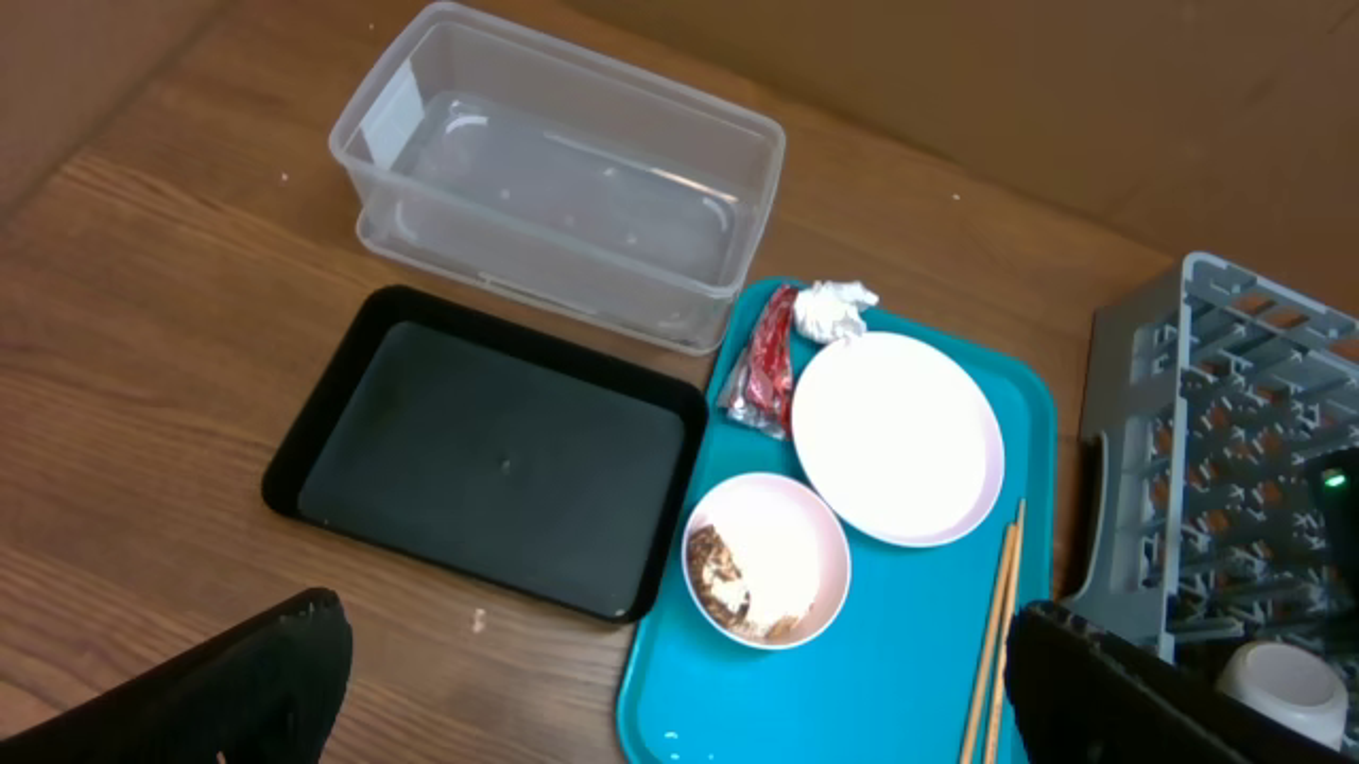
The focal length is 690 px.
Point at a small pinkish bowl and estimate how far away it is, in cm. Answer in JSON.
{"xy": [761, 499], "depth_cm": 50.9}
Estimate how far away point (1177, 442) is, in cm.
51.8
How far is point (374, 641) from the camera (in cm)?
45.3
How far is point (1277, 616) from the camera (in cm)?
54.6
